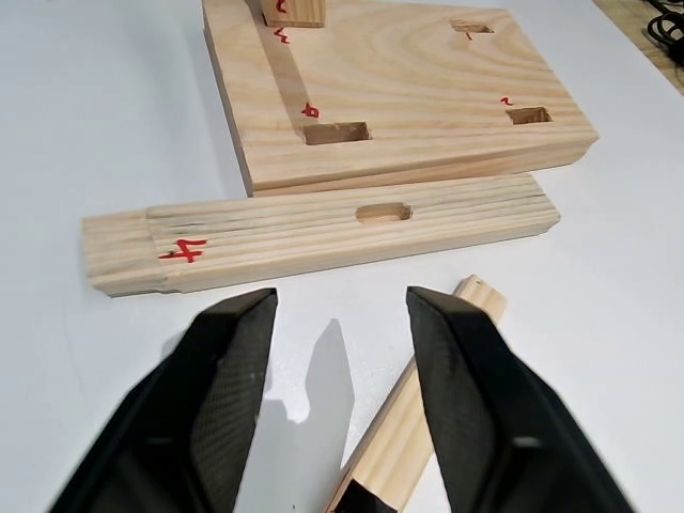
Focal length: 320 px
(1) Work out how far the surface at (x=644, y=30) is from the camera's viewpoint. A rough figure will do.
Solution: approximately 38 centimeters
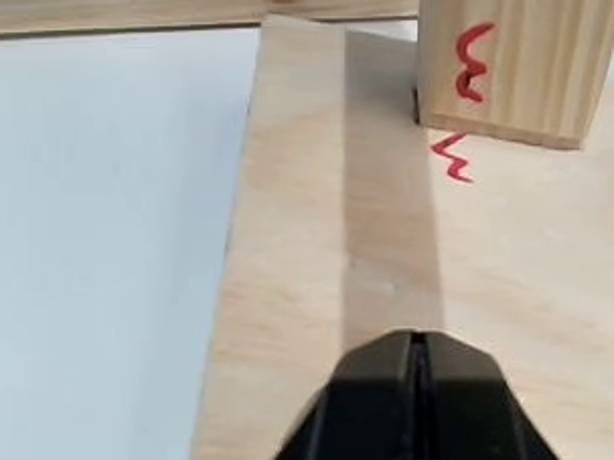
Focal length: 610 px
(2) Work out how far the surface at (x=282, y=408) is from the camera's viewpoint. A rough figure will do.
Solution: approximately 9 centimeters
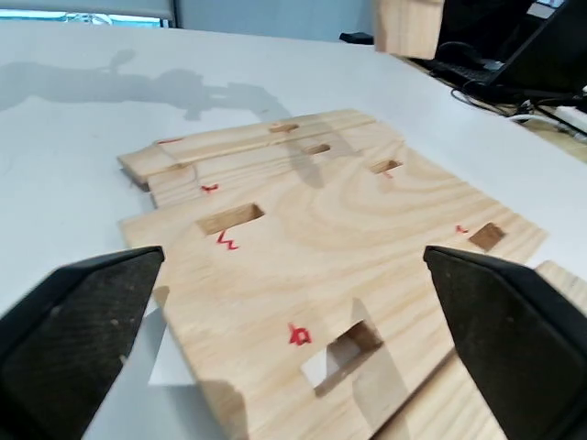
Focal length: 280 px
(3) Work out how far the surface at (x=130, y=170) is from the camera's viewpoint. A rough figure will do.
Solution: approximately 20 centimeters
